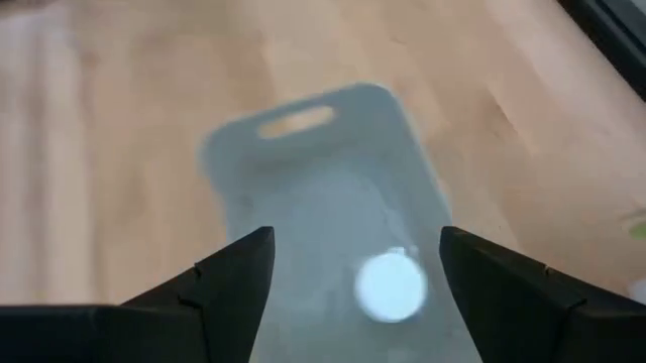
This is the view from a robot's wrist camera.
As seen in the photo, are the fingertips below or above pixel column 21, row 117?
below

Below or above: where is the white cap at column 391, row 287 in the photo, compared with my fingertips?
below

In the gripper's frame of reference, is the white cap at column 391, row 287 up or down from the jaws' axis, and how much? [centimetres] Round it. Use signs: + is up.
-9

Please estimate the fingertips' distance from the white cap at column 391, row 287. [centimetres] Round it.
14

